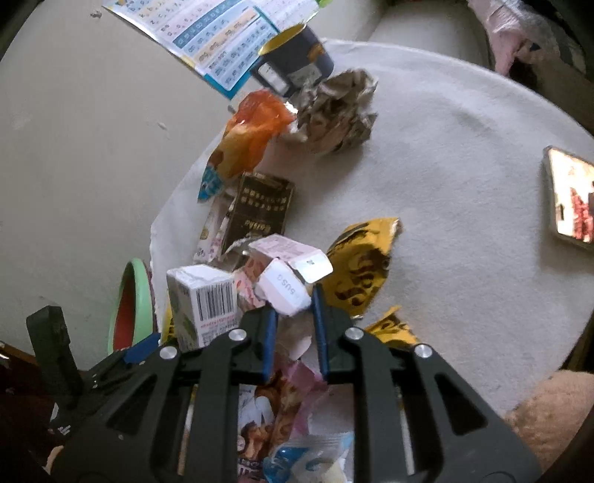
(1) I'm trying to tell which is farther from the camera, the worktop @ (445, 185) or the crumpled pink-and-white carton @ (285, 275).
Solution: The worktop.
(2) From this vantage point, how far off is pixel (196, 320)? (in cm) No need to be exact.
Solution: Around 10 cm.
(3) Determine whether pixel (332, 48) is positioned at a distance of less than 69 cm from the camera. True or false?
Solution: True.
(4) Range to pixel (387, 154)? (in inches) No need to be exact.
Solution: Around 7 in.
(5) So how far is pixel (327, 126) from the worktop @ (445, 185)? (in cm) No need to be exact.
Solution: Around 10 cm.
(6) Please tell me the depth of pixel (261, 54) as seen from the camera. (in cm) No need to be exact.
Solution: Around 23 cm.
